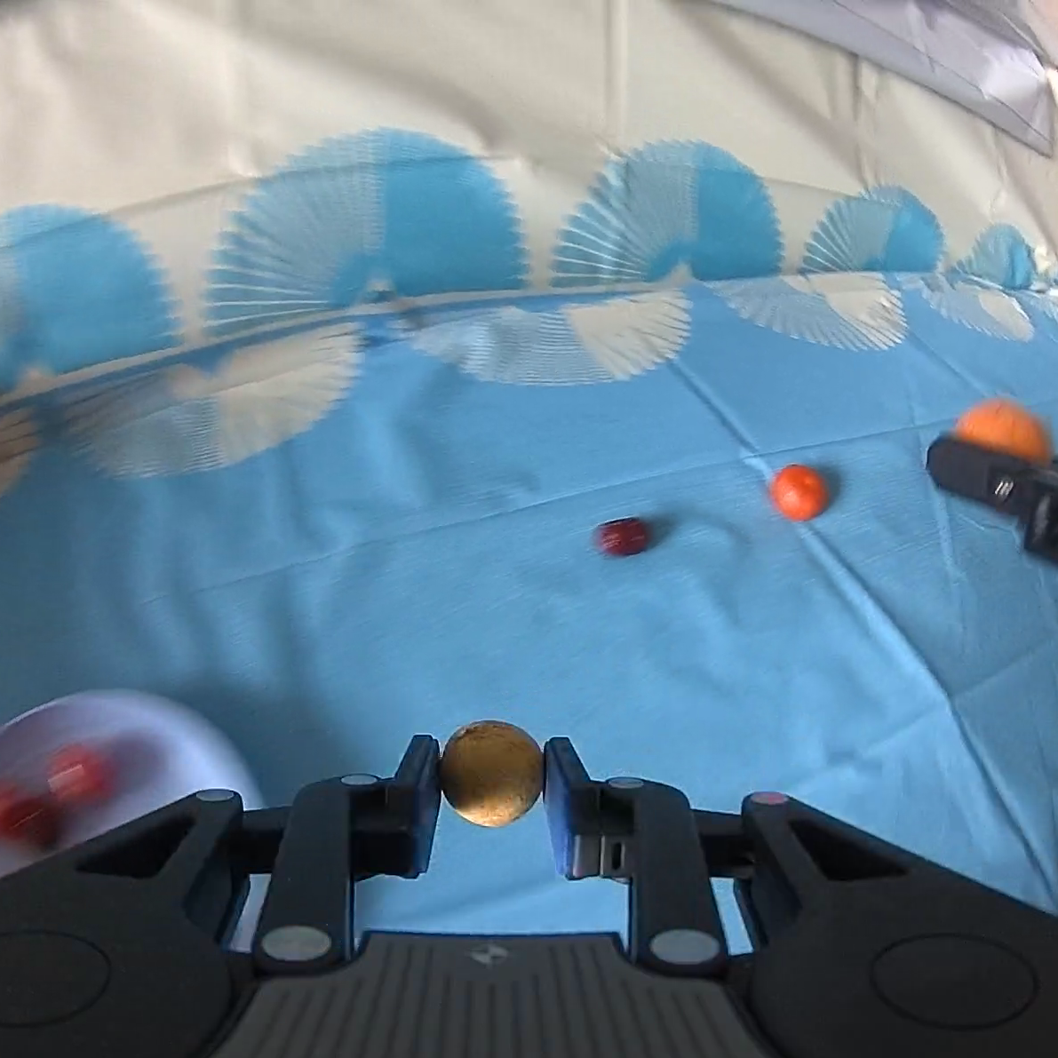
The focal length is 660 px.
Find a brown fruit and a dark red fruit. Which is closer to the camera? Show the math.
Brown fruit: pixel (490, 775), depth ≈ 13.1 cm
Dark red fruit: pixel (623, 537), depth ≈ 37.0 cm
Compare the depths: 13.1 < 37.0
Answer: brown fruit
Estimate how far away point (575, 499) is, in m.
0.41
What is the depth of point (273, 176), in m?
0.42
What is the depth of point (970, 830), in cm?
25.6
